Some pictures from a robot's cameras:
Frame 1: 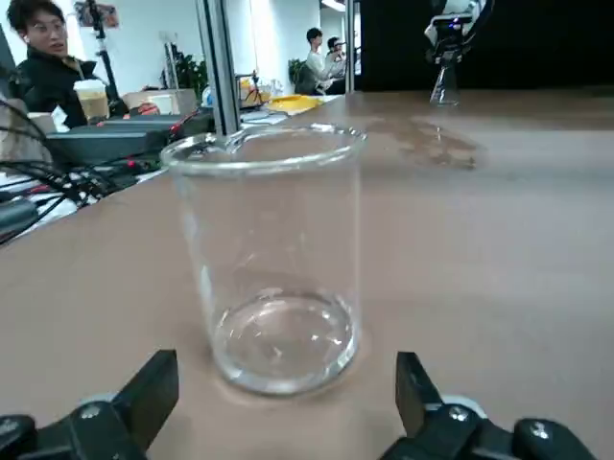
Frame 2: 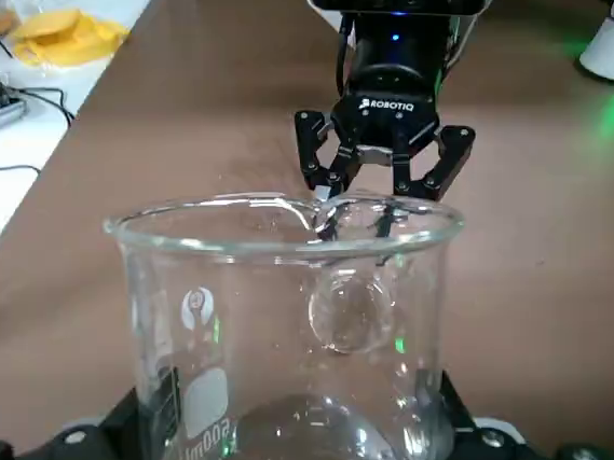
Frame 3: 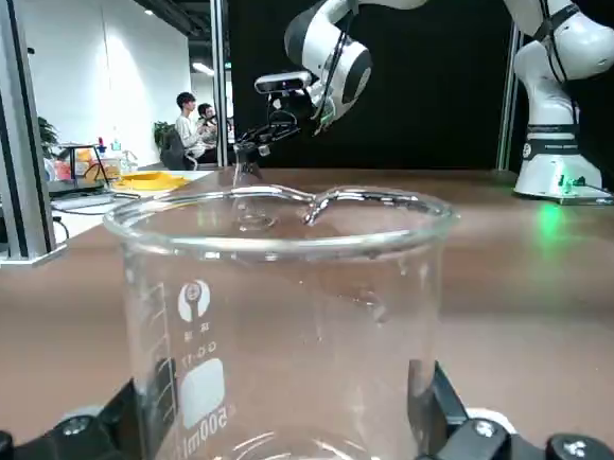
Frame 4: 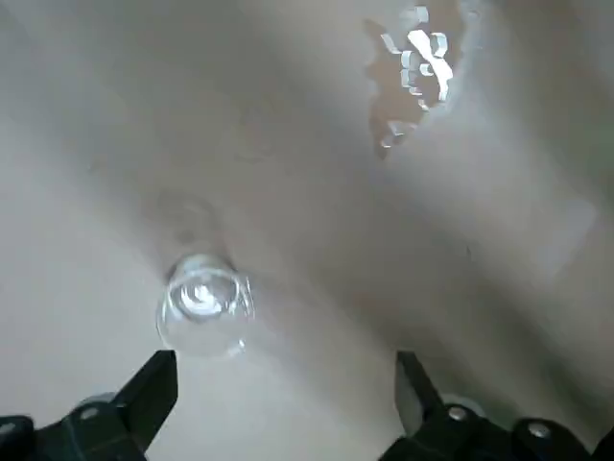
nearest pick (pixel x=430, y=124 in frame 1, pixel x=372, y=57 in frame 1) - Pixel x=430, y=124 in frame 1.
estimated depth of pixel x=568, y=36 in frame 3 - 87 centimeters.
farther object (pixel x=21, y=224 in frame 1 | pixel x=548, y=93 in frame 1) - Pixel x=548, y=93 in frame 1.
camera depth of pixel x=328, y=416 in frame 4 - 55 centimeters.
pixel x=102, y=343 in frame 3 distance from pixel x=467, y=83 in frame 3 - 162 centimeters.
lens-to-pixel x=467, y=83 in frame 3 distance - 159 centimeters.
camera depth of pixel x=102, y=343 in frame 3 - 35 centimeters.
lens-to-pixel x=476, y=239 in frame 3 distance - 66 centimeters.
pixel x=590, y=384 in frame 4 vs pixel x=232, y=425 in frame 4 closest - Pixel x=232, y=425 in frame 4.
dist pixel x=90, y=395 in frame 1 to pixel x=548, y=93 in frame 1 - 155 centimeters.
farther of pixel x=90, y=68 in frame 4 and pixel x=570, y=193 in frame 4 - Pixel x=570, y=193 in frame 4.
